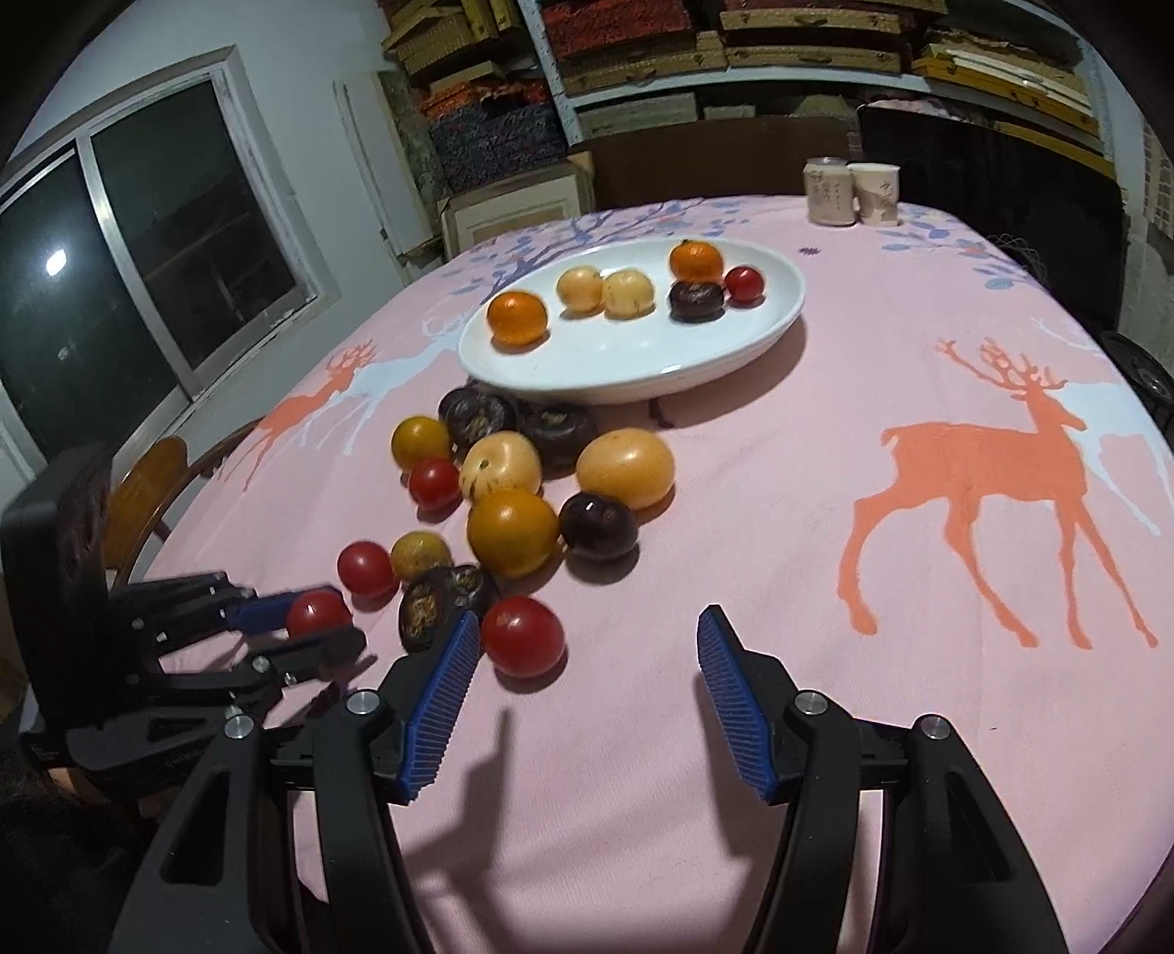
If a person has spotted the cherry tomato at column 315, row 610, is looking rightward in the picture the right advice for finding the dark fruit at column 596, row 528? yes
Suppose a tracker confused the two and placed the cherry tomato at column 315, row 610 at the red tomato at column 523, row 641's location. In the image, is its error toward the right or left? right
